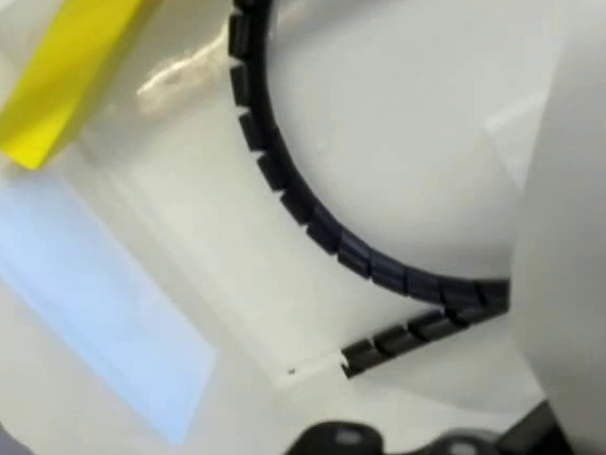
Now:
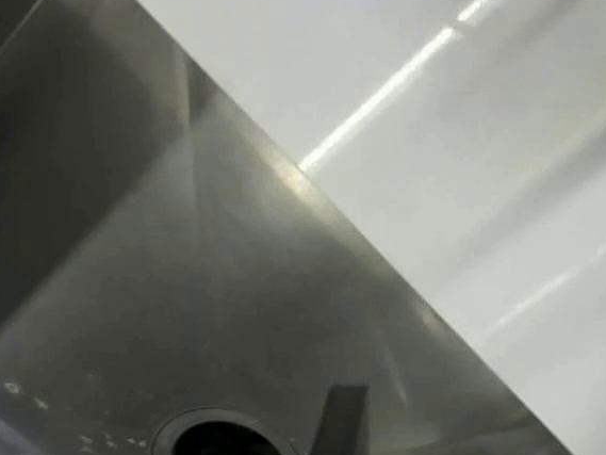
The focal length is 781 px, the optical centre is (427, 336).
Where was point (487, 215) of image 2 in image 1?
out of view
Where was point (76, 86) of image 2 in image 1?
out of view
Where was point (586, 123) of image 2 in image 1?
out of view
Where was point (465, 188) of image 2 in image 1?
out of view
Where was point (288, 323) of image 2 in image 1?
out of view
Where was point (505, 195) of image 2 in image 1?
out of view
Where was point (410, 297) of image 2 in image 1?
out of view
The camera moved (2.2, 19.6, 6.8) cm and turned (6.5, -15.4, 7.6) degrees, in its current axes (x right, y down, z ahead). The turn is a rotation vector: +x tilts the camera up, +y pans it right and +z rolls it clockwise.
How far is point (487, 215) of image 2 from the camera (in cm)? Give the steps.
Same point in image 1: out of view, so can't triangulate
Depth by eye ~ 28.0 cm
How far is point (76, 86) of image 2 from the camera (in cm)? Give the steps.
Same point in image 1: out of view, so can't triangulate
Depth by eye ~ 44.5 cm
